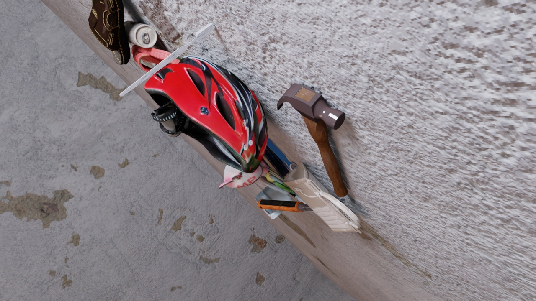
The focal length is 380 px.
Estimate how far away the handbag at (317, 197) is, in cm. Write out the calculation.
Edge pixels: (292, 169), (359, 232)
Physical size across the view ~ 19.3 cm
Apparent size = sqrt((359 - 292)**2 + (232 - 169)**2) = 92 px
Distance = focal length * physical size / apparent size = 380 * 19.3 / 92 = 79.7 cm
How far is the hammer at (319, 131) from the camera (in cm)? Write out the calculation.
Edge pixels: (281, 96), (347, 193)
Physical size across the view ~ 19.7 cm
Apparent size = sqrt((347 - 281)**2 + (193 - 96)**2) = 117 px
Distance = focal length * physical size / apparent size = 380 * 19.7 / 117 = 64.0 cm
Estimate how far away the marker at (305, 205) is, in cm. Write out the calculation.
Edge pixels: (296, 195), (315, 213)
Physical size across the view ~ 8.4 cm
Apparent size = sqrt((315 - 296)**2 + (213 - 195)**2) = 26 px
Distance = focal length * physical size / apparent size = 380 * 8.4 / 26 = 122.8 cm
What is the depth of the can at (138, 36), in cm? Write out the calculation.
Edge pixels: (126, 34), (156, 34)
Physical size across the view ~ 7.4 cm
Apparent size = 156 - 126 = 30 px
Distance = focal length * physical size / apparent size = 380 * 7.4 / 30 = 93.7 cm
